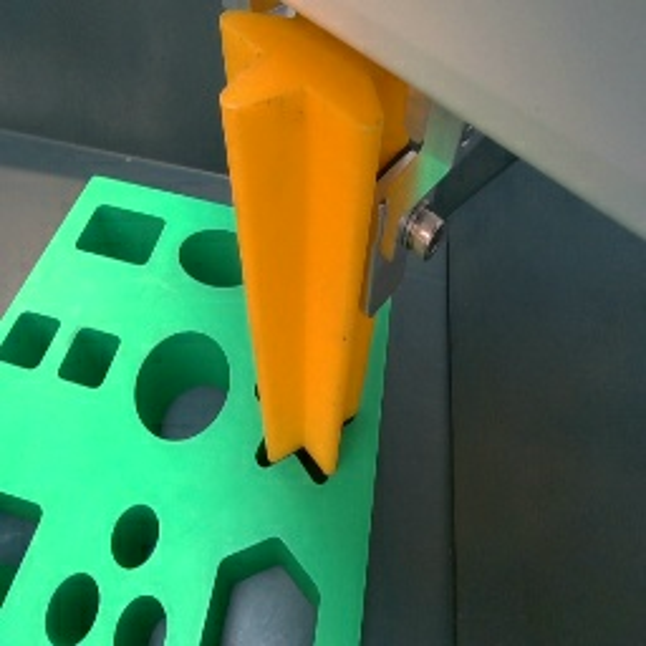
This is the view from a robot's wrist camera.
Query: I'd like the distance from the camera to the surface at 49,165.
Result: It's 0.369 m away.
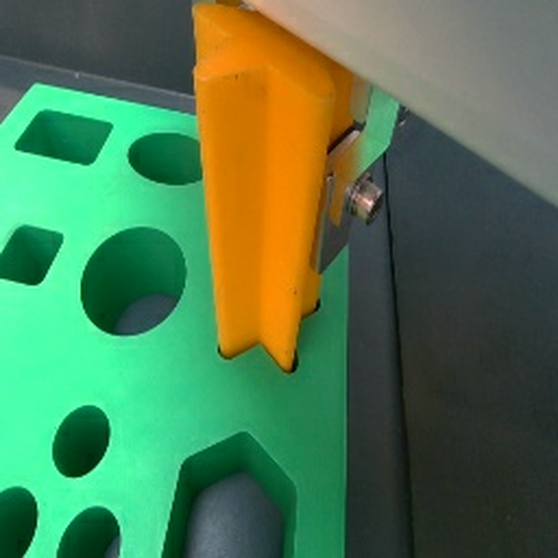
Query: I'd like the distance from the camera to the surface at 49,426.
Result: It's 0.137 m away.
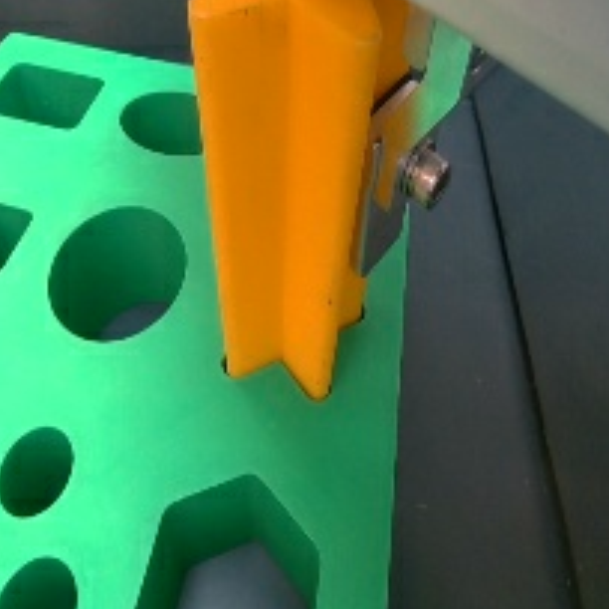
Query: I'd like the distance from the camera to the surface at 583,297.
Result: It's 0.217 m away.
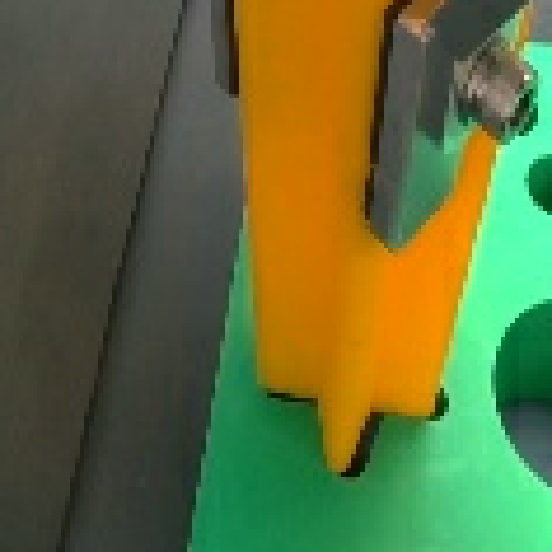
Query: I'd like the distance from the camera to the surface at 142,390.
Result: It's 0.286 m away.
